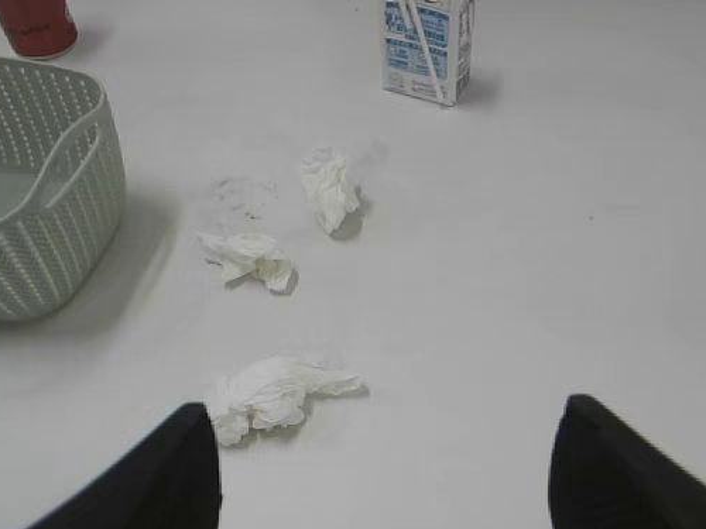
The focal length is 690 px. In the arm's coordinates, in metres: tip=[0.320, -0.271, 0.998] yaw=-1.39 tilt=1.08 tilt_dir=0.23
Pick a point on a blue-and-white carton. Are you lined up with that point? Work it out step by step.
Blue-and-white carton: pixel (435, 48)
Going straight down, the gripper lands: below the picture
Error right in the picture ~ 0.026 m
Error up in the picture ~ 0.404 m
Picture right, in the arm's axes = (cos(yaw), sin(yaw)) = (cos(-1.39), sin(-1.39)) = (0.180, -0.984)
Picture up, in the arm's axes = (-sin(yaw), cos(yaw)) = (0.984, 0.180)
Move = error right * picture right + error up * picture up = 0.026 * (0.180, -0.984) + 0.404 * (0.984, 0.180) = (0.402, 0.047) m
Target = tip + move = (0.320, -0.271) + (0.402, 0.047) = (0.722, -0.224) m
Distance to move = sqrt(0.402**2 + 0.047**2) = 0.405 m
Lined up (within 0.02 m)? 0.405 >= 0.02, so no
